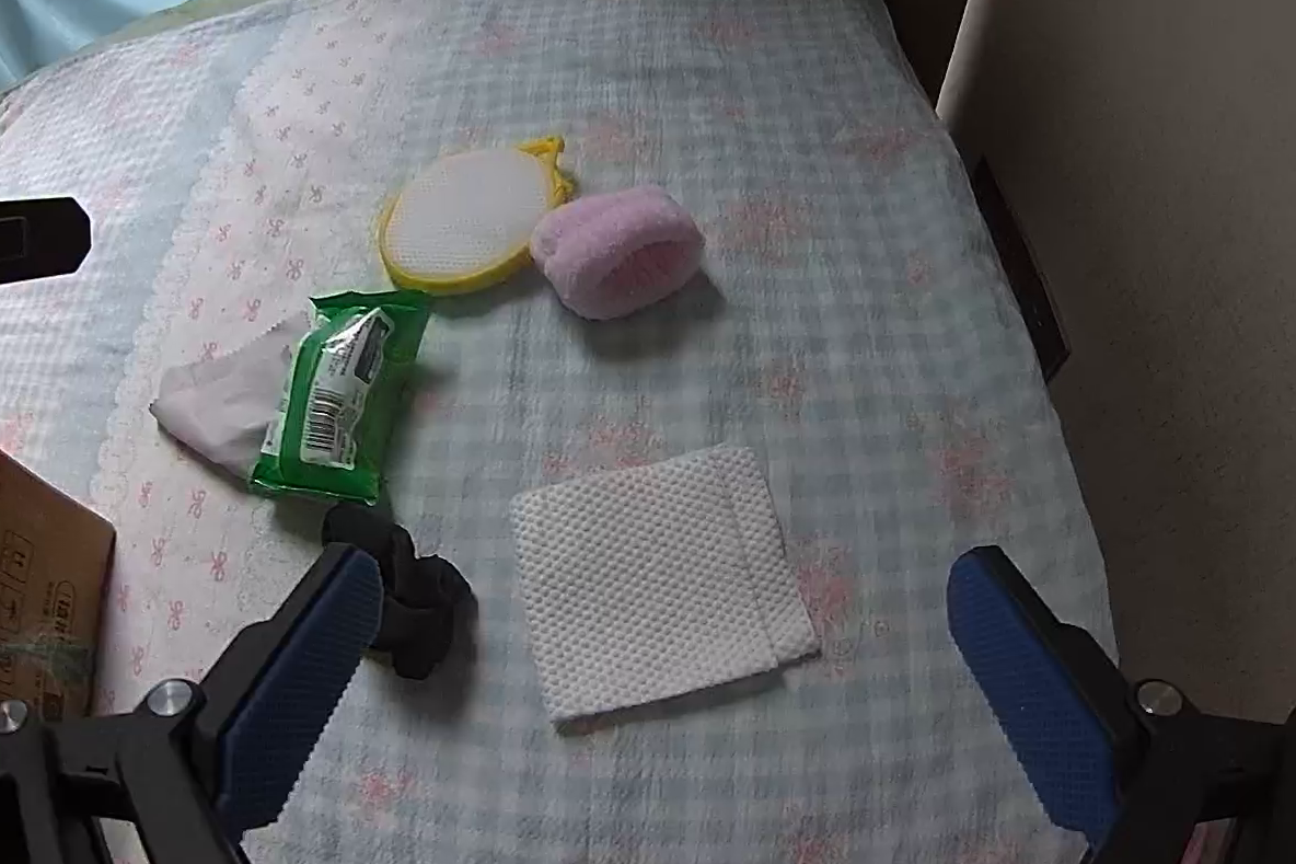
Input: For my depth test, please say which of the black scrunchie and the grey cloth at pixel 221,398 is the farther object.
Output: the grey cloth
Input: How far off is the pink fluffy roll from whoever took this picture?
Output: 0.30 m
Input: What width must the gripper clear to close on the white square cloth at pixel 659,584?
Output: 0.11 m
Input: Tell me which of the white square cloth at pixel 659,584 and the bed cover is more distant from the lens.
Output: the bed cover
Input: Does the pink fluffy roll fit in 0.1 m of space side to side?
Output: yes
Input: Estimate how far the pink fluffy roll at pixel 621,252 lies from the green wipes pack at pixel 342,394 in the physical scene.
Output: 0.14 m
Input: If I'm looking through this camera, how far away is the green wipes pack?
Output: 0.28 m
